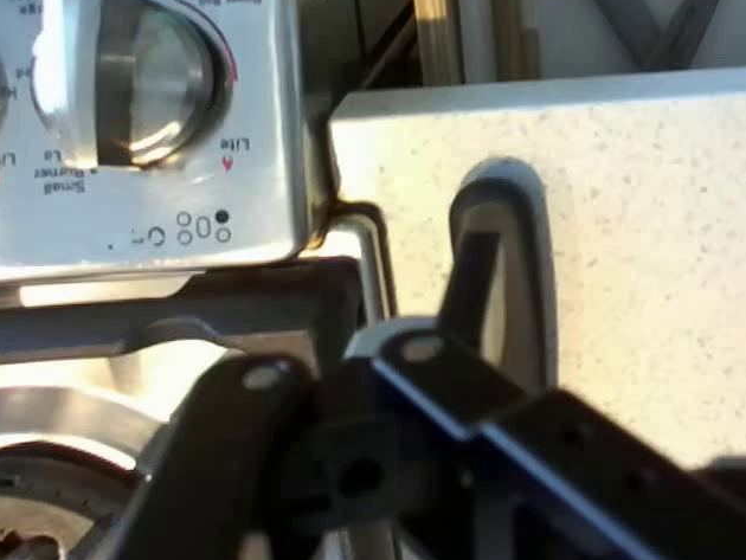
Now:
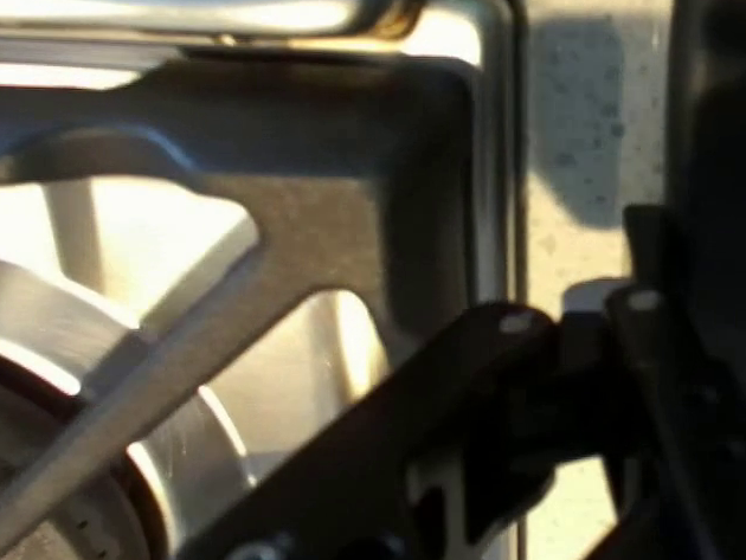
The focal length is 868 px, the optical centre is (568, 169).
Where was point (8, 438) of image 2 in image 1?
[97, 499]
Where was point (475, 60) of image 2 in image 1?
[357, 254]
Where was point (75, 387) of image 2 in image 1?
[131, 464]
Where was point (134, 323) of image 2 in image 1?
[165, 419]
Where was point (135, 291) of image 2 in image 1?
[164, 398]
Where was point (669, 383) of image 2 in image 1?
on the gripper
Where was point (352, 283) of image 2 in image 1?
hidden
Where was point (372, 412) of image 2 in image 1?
on the gripper
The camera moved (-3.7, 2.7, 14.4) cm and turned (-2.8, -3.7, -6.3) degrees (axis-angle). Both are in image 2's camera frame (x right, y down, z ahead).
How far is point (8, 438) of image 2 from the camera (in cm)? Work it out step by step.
Same point in image 1: (97, 499)
Lens distortion: small
With the camera's turn undone = (97, 499) rotated by (2.8, 3.7, 6.3) degrees = (145, 394)
Parallax in x = 145 - 8 = 137 px
Pixels from centre = 145 - 568 = -423 px
Depth = (focal length * move right - pixels from centre * move ahead) / parallax = (868 * (-3.7) - (-423) * 14.4) / 137 = (-3211.6 - (-6091.2)) / 137 = 2879.6 / 137 = 21.0 cm
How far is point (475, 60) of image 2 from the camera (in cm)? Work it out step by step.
Same point in image 1: (357, 254)
Lens distortion: small
With the camera's turn undone = (357, 254) rotated by (2.8, 3.7, 6.3) degrees = (410, 190)
Parallax in y = 190 - 60 = 130 px
Pixels from centre = 190 - 169 = 21 px
Depth = (focal length * move down - pixels from centre * move ahead) / parallax = (868 * 2.7 - 21 * 14.4) / 130 = (2343.6 - 302.4) / 130 = 2041.2 / 130 = 15.7 cm
